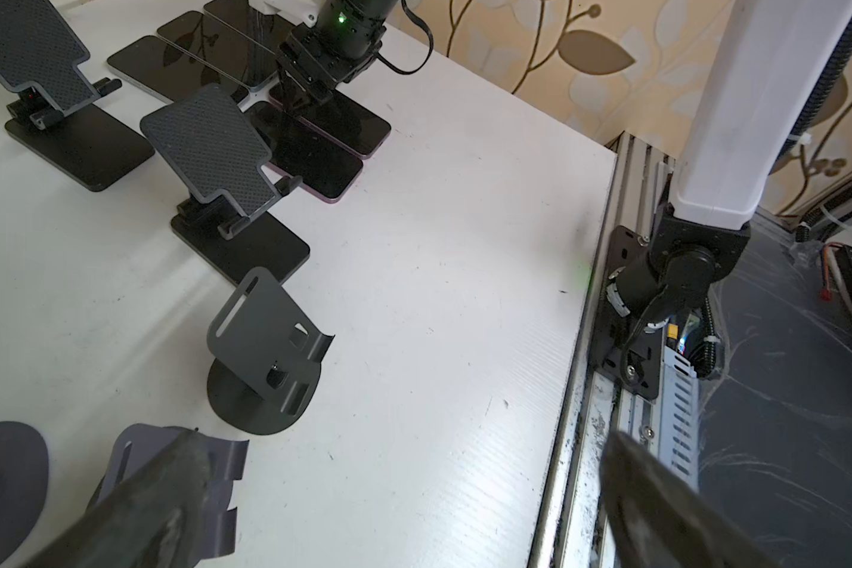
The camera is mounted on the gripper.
Hey, if someone wanted to slide the phone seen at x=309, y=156 so it lines up with the gripper, would they push it right or left in the photo? Return JSON.
=> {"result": "right"}
Along the gripper's pointing axis, does a displacement of 5 inches leave the fingertips short of the plane level with the black stand seen at x=86, y=144? Return JSON.
=> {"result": true}
Assuming the camera doesn't move, which way should the black stand seen at x=86, y=144 be pushed sideways so it sits in the horizontal centre of the image? Return JSON.
=> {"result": "right"}
Would the fingertips overshoot the level of the phone were the gripper moved 8 inches forward along its axis? Return JSON.
=> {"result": false}
